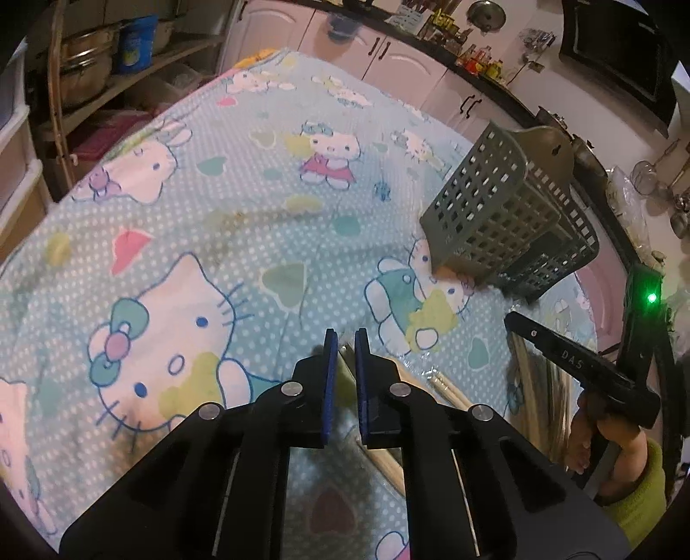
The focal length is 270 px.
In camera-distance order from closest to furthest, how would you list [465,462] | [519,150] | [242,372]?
1. [465,462]
2. [242,372]
3. [519,150]

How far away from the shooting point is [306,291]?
15.5 centimetres

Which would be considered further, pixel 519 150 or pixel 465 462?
pixel 519 150

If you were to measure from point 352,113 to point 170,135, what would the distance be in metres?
0.25

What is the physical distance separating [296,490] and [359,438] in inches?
1.75

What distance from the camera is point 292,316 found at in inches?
5.60

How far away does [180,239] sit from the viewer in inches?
5.30

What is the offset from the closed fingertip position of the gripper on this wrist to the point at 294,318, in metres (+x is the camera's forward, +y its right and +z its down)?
(0.012, -0.027, -0.011)

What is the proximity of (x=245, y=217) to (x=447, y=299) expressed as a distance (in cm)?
16.3

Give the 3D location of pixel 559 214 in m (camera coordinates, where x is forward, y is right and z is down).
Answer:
(0.157, 0.171, -0.048)

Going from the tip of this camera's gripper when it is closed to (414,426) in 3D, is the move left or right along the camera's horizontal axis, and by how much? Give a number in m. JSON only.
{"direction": "right", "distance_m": 0.019}

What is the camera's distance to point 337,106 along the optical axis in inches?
12.87

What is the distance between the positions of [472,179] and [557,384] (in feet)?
0.83

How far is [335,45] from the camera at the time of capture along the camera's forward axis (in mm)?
1038

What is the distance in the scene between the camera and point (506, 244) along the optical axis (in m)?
0.20

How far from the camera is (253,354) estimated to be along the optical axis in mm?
123

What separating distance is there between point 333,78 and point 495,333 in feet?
1.61

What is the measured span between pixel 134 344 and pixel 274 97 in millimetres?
316

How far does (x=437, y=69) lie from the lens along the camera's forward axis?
1137 mm

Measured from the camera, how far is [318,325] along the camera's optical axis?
14.6 centimetres

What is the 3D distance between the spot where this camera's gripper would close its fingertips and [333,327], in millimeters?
21

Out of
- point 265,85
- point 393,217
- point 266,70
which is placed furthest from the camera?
point 266,70

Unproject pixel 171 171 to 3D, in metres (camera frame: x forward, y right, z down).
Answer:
(0.156, -0.128, -0.077)

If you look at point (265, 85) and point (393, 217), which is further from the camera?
point (265, 85)

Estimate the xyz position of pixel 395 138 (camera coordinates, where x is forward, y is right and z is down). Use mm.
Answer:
(335, 72, -191)

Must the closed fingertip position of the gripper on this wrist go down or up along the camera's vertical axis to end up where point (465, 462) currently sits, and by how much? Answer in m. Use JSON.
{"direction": "down", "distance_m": 0.017}

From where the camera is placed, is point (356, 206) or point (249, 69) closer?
point (356, 206)
